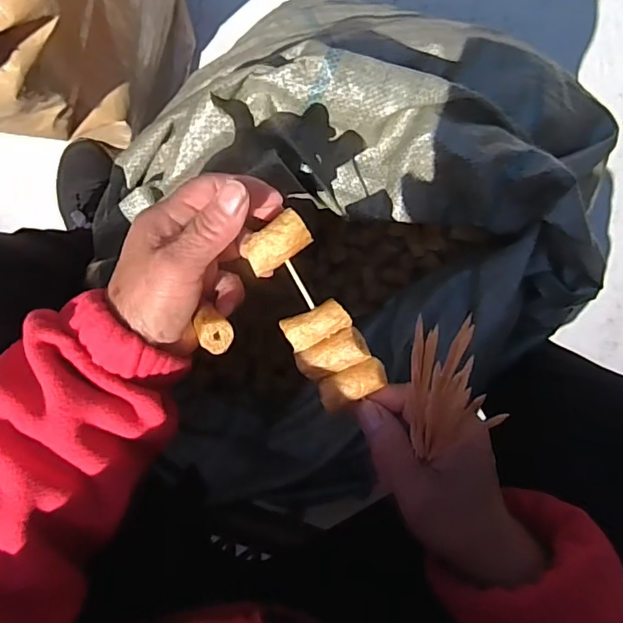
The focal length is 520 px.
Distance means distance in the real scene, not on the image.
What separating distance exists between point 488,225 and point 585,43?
0.584m

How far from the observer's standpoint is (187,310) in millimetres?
282

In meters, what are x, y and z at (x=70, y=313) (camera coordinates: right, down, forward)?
(-0.130, 0.001, 0.279)

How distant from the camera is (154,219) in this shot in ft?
0.945

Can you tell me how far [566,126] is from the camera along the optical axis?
0.492m

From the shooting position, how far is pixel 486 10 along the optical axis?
782 millimetres

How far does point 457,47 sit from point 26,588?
0.497 m

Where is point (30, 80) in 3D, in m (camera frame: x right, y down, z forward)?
(-0.228, -0.188, 0.423)

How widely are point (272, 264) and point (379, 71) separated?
0.609 feet

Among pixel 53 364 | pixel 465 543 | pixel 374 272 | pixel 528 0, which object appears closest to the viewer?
pixel 53 364

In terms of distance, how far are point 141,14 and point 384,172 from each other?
0.367m

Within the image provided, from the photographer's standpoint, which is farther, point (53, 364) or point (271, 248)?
point (271, 248)

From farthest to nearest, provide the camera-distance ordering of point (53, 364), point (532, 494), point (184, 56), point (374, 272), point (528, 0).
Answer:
1. point (528, 0)
2. point (184, 56)
3. point (374, 272)
4. point (532, 494)
5. point (53, 364)

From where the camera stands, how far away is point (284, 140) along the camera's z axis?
412 millimetres

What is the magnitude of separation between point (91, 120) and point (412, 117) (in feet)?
1.162

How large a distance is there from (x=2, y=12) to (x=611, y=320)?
2.891 feet

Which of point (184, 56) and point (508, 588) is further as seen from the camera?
point (184, 56)

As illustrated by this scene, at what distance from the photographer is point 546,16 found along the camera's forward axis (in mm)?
794

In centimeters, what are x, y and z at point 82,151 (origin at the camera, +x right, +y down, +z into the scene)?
(-30.3, -21.1, 68.7)

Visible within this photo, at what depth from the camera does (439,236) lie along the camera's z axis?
0.502 metres

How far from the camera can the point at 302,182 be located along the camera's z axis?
1.401 ft

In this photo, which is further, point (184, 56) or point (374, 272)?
point (184, 56)

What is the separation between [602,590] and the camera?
0.293m
